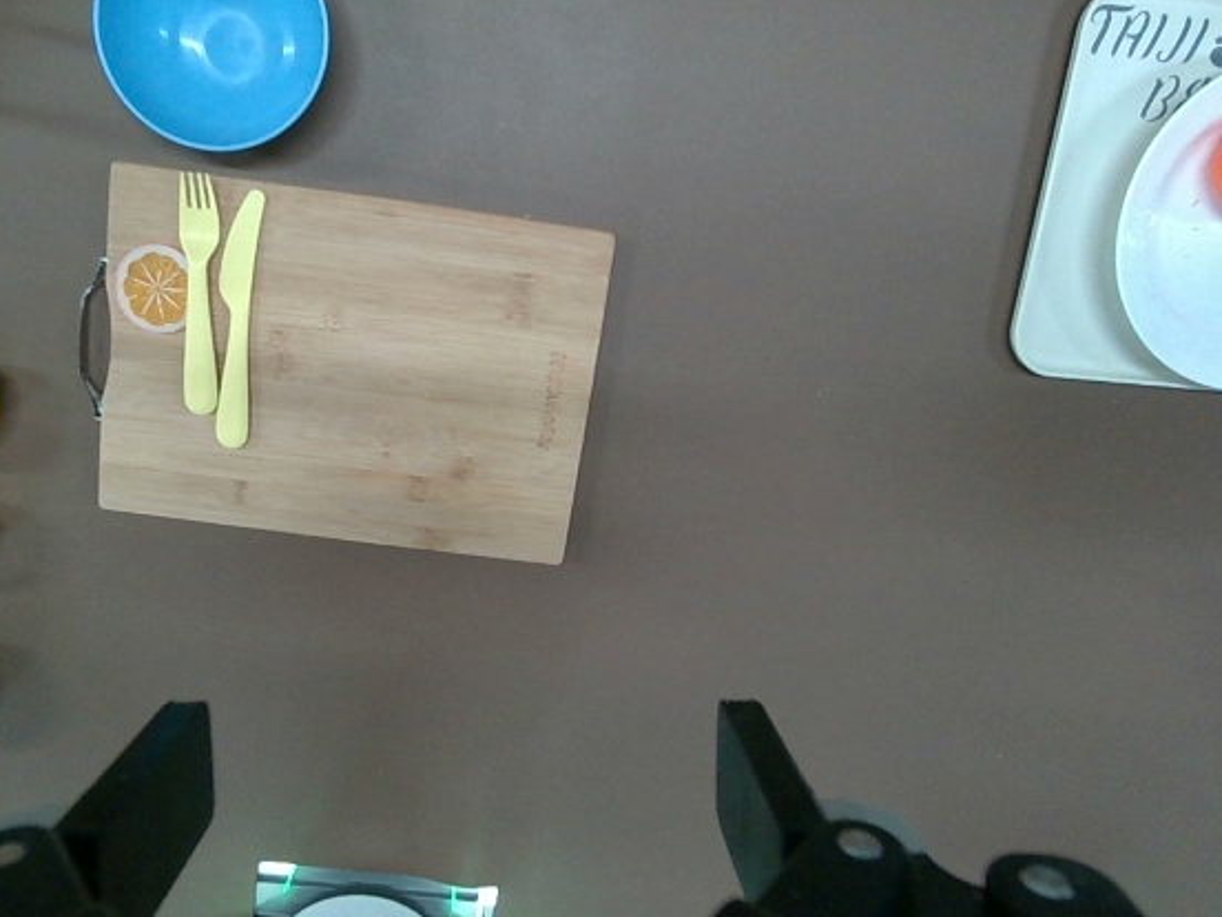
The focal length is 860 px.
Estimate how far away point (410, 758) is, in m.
0.667
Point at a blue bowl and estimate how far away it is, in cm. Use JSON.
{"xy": [211, 9], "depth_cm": 53.3}
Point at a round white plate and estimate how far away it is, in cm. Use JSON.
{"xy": [1169, 224], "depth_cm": 59.5}
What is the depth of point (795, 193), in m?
0.585
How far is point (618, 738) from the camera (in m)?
0.670
